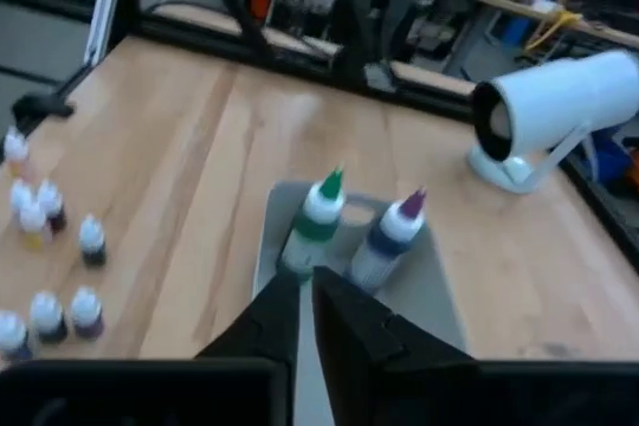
Suppose another picture is butted against this photo's left edge. Is the small dark food coloring bottle @ (x=85, y=303) nearer that shared border than the opposite edge?
A. no
B. yes
Answer:
B. yes
If a cover slid in from the right edge of the image, would the small dark food coloring bottle @ (x=85, y=303) be hidden after or before the green-topped bottle @ (x=317, y=219)?
A. after
B. before
Answer:
A. after
